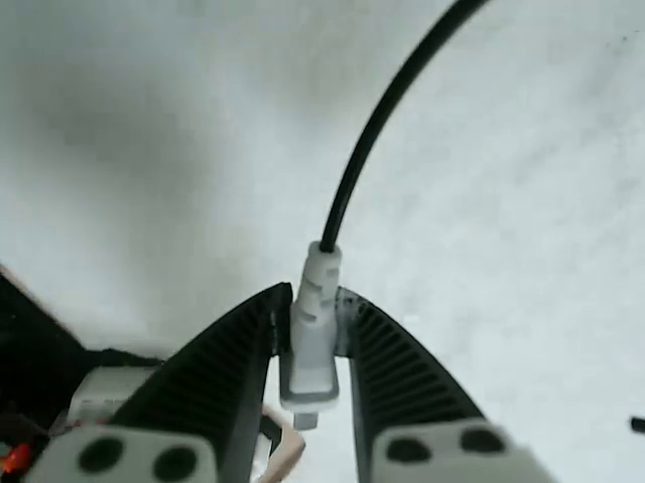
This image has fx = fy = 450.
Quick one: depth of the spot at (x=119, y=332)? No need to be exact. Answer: Approximately 0.21 meters.
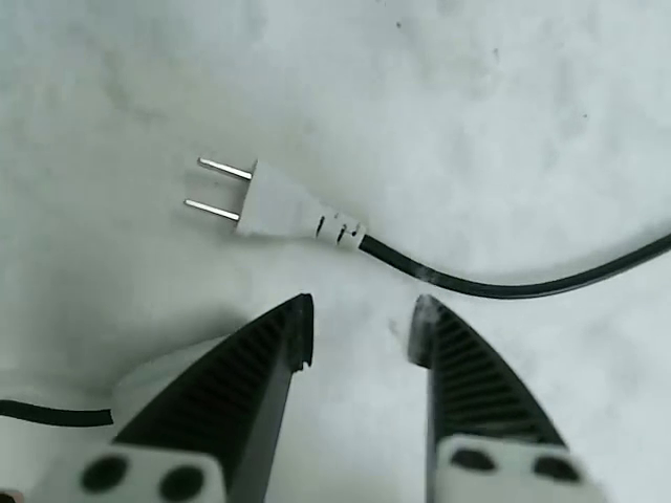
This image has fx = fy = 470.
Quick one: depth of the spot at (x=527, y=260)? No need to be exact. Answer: Approximately 0.14 meters.
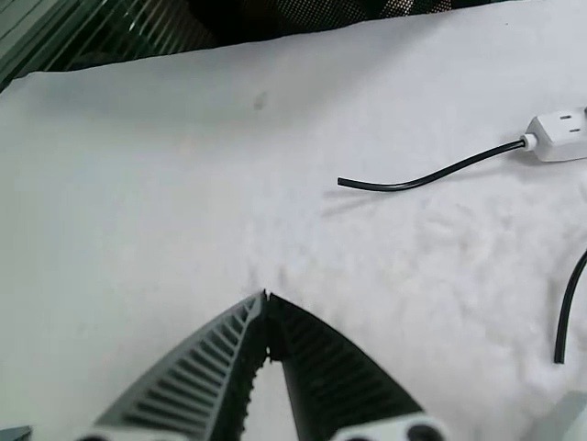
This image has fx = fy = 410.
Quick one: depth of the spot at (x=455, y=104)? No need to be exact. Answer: Approximately 0.33 meters.
